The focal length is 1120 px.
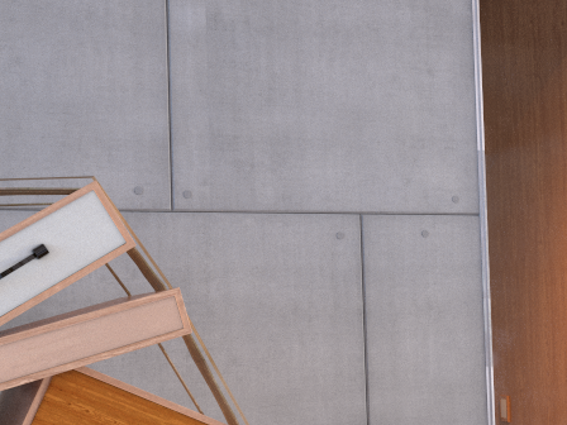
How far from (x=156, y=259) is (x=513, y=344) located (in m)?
2.67

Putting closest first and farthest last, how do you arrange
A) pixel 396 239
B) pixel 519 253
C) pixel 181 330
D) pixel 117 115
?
pixel 181 330
pixel 117 115
pixel 396 239
pixel 519 253

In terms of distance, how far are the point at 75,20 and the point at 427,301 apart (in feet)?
3.74

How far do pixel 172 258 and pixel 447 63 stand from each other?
37.2 inches

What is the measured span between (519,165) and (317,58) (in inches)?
88.6

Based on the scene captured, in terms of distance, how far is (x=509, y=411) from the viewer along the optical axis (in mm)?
5052

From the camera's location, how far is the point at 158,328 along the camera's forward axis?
197 centimetres

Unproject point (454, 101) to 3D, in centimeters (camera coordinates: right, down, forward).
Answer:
(48, -31, 310)

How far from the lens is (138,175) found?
2.79m

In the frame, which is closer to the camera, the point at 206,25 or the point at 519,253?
the point at 206,25

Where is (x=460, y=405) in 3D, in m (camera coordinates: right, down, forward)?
(0.48, 0.53, 3.01)

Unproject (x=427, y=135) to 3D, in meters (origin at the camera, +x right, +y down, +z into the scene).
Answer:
(0.39, -0.21, 3.06)

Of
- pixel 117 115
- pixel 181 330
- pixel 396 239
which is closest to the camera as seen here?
pixel 181 330

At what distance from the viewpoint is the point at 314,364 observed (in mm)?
2886

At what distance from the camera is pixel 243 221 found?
2.87m

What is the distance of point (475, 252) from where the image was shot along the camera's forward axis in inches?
121

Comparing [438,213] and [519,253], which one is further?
[519,253]

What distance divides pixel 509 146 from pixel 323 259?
7.86 ft

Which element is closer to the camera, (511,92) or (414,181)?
(414,181)

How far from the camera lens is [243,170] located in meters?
2.88

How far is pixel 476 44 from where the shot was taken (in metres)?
3.14

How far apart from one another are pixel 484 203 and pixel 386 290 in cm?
39

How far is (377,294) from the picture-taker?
2966mm
